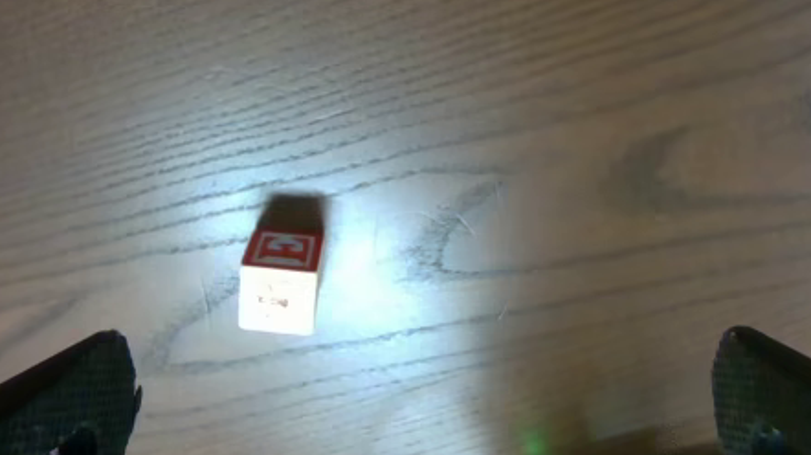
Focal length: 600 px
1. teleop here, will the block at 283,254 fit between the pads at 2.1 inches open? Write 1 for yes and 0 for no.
1
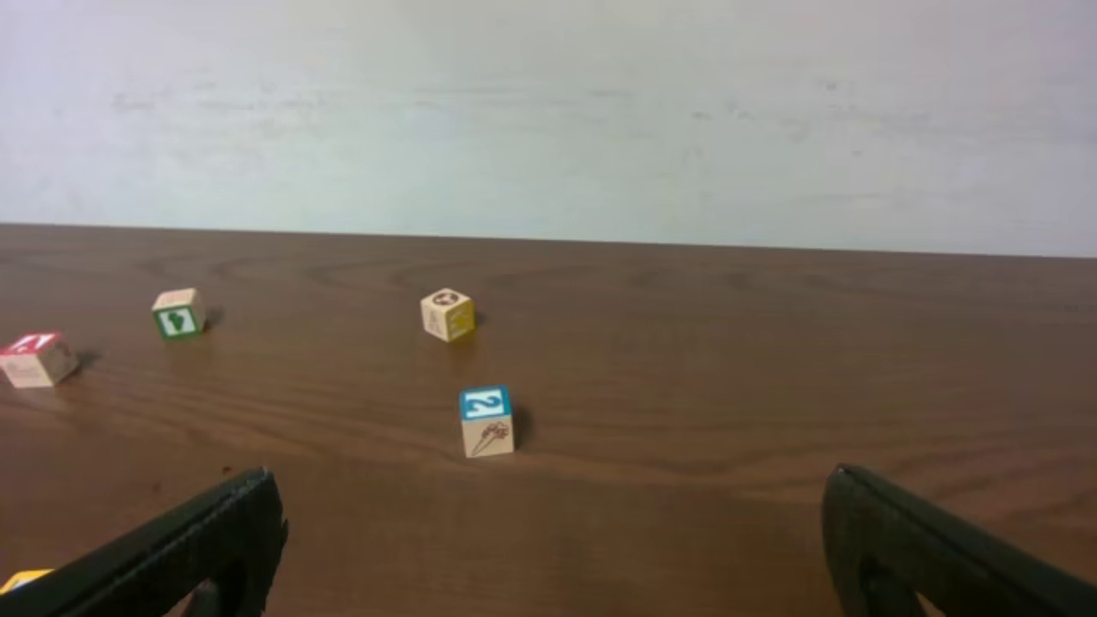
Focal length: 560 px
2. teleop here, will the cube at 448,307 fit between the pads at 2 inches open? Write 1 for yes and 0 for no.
1
